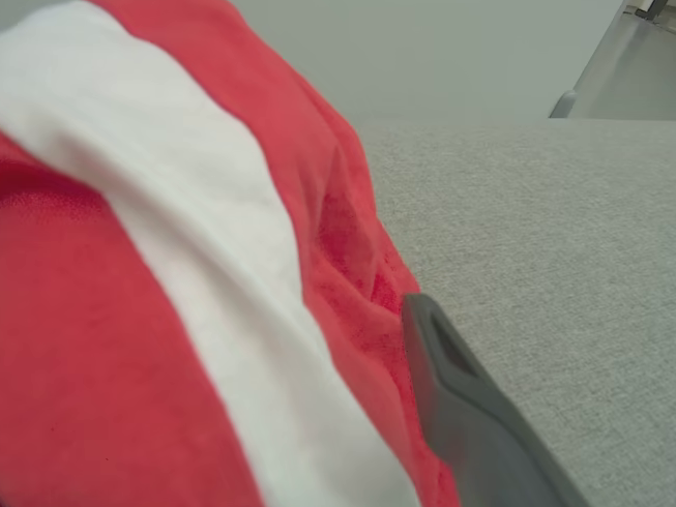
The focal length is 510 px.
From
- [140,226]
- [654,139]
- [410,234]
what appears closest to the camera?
[140,226]

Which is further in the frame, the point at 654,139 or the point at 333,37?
the point at 333,37

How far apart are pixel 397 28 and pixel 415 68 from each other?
7.9cm

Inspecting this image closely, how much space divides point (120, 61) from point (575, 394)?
0.603ft

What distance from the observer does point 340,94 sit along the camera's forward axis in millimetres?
704

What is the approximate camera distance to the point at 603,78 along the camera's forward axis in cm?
218.9

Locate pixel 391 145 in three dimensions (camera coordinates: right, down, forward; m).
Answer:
(0.033, -0.067, 0.321)

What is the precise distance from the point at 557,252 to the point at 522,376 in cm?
9.2

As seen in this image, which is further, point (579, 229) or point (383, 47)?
point (383, 47)

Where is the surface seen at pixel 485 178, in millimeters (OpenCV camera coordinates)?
(85, -44, 309)

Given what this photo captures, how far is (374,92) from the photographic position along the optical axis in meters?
0.736

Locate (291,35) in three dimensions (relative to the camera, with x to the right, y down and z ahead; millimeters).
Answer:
(-56, -261, 609)

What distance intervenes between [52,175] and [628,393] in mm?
209

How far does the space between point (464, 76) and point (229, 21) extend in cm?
76.5

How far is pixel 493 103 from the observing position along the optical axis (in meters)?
0.888

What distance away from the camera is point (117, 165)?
69 millimetres

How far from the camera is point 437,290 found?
0.217 meters

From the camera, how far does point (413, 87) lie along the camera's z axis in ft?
2.525

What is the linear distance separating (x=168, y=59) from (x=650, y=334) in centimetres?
22.7

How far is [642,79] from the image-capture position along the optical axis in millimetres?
2348

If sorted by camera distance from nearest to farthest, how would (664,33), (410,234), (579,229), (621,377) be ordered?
(621,377) < (410,234) < (579,229) < (664,33)

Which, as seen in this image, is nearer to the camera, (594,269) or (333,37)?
(594,269)

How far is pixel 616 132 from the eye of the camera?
0.431 m
